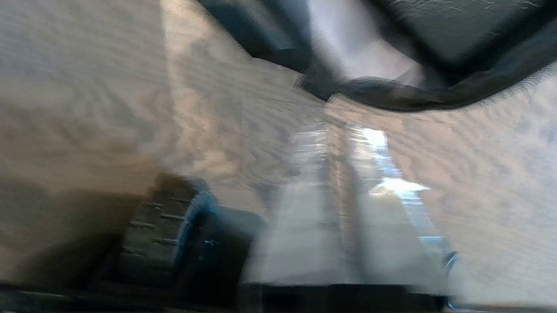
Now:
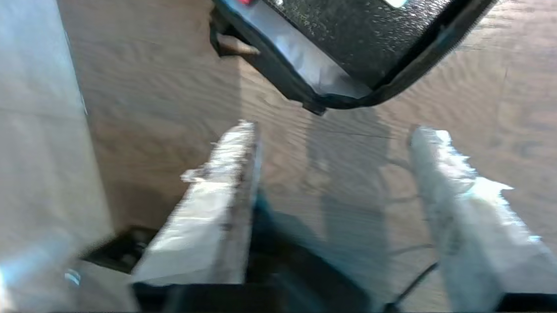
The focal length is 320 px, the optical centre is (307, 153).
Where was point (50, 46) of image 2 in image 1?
out of view
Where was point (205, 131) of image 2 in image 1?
[105, 97]
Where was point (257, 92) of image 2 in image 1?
[193, 38]
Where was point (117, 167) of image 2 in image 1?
out of view
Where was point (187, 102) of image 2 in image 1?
[67, 49]
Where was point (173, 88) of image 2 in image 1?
[33, 23]
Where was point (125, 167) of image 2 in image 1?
out of view
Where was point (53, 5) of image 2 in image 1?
out of view
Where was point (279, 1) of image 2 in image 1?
out of view
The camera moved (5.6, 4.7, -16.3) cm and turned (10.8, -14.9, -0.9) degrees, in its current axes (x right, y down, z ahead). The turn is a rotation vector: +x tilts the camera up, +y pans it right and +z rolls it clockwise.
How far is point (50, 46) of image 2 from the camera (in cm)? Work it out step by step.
Match in image 1: out of view, so can't triangulate
Estimated depth ≈ 61.4 cm
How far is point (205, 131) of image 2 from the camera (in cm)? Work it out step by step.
Match in image 1: (105, 97)
Lens distortion: small
Corrected for the turn = (105, 97) rotated by (-10.8, 14.9, 0.9) degrees = (209, 159)
Shift in y = 159 - 131 = 28 px
Pixels from centre = 159 - 153 = 6 px
Depth = (focal length · move down - pixels from centre · move ahead) / shift = (320 · 4.7 - 6 · (-16.3)) / 28 = (1504 - (-97.8)) / 28 = 1601.8 / 28 = 57.2 cm
